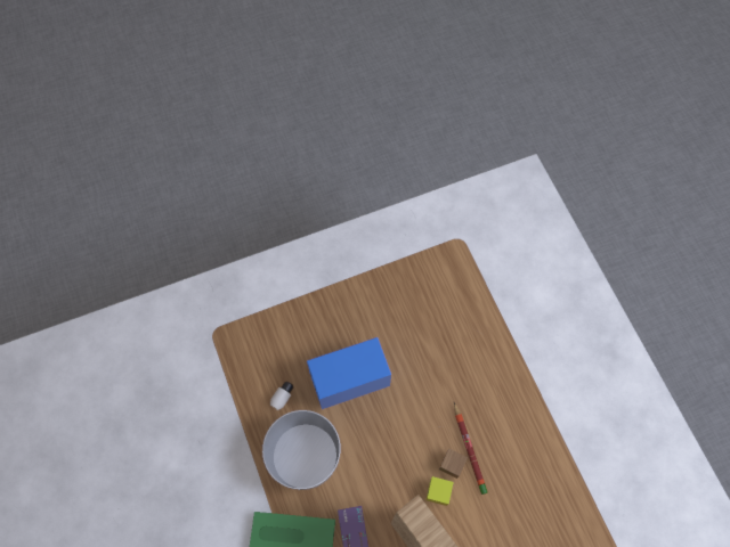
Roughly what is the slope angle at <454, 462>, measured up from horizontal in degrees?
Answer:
0
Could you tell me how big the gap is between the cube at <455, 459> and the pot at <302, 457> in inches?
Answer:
5.4
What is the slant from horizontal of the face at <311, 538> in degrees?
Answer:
0
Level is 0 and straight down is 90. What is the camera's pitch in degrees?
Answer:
68
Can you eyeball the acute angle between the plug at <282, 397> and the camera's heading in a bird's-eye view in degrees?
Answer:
31
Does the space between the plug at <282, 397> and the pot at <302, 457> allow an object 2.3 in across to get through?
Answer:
No
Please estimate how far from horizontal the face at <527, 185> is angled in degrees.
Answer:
0
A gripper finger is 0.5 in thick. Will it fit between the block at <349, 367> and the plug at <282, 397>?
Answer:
Yes
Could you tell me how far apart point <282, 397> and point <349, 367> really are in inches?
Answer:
4.4
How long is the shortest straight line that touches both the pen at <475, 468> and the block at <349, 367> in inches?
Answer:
3.7
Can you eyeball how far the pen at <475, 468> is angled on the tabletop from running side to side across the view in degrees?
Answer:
74
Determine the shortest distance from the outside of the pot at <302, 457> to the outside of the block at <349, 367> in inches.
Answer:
0.7
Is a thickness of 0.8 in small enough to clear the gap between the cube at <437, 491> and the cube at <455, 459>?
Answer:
No
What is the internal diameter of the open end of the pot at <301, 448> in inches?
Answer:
3.9
